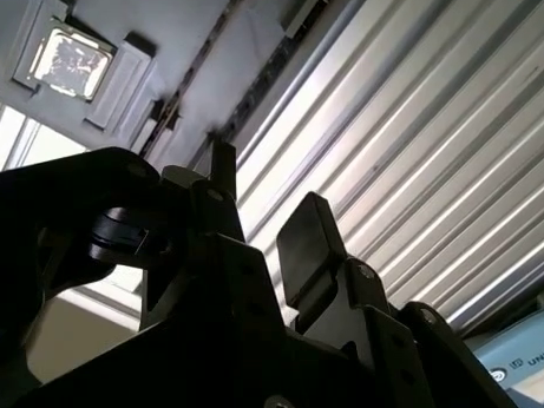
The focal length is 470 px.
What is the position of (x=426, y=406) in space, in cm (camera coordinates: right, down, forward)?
(2.5, 3.3, 7.7)

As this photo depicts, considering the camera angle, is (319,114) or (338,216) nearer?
(319,114)

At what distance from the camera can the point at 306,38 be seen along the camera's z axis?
23.8 centimetres

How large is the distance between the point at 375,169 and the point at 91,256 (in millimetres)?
237

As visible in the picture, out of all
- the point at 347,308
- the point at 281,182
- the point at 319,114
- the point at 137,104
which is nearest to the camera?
the point at 347,308

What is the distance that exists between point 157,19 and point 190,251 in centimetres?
18.5

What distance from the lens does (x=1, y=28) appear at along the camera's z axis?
237mm

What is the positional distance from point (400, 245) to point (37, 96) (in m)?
0.255

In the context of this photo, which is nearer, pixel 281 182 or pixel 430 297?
pixel 281 182

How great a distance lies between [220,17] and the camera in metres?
0.243

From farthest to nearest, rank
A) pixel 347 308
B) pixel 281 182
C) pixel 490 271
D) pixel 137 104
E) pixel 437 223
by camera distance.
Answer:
pixel 490 271 > pixel 437 223 > pixel 281 182 > pixel 137 104 > pixel 347 308

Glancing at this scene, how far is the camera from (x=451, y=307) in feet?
1.225

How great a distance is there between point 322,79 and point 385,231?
120 mm

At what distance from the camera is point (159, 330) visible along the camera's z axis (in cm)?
7.7

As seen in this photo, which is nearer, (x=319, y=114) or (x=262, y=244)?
(x=319, y=114)

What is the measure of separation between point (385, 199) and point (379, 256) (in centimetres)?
4.7

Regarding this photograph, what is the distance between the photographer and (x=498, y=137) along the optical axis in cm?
29.9

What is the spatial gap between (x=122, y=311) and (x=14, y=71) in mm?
196

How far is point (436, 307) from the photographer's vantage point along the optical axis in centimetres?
37.1

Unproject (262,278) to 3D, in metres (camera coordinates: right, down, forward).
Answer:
(-0.002, 0.014, 0.089)

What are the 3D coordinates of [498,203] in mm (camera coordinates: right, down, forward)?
(153, 0, 325)

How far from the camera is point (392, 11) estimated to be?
25.5 cm

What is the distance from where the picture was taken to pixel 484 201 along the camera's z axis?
0.323 m
